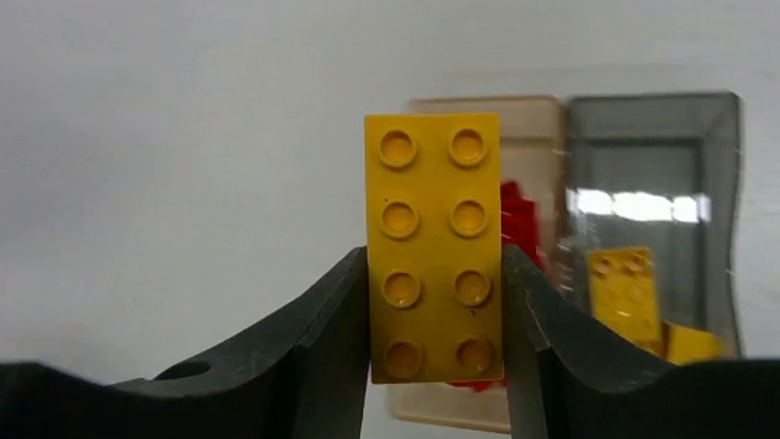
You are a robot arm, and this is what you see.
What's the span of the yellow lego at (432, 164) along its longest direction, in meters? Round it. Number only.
0.06
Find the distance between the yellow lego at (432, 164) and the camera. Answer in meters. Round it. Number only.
0.13
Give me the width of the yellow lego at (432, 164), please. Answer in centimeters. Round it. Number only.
3
